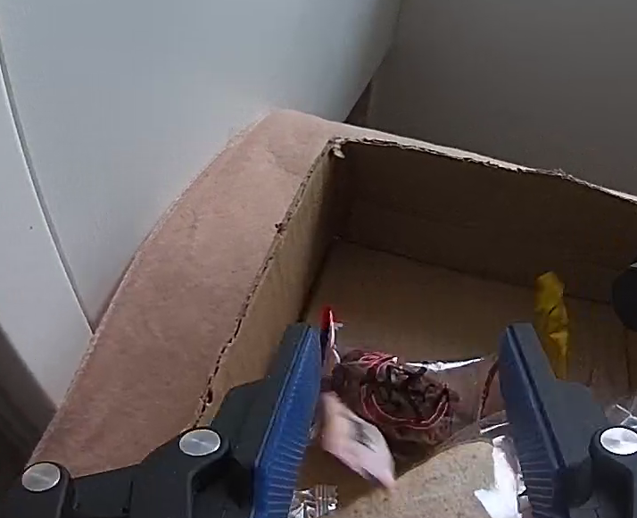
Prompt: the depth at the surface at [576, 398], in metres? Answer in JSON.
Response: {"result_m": 0.088}

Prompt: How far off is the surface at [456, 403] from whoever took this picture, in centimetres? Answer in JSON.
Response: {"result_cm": 18.7}

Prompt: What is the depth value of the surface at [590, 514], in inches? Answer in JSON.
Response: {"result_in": 2.6}

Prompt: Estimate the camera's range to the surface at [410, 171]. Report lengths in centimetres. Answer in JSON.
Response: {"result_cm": 23.3}

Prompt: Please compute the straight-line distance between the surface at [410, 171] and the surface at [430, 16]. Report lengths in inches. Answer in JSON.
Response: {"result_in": 20.6}

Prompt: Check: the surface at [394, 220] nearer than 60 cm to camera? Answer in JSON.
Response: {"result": true}

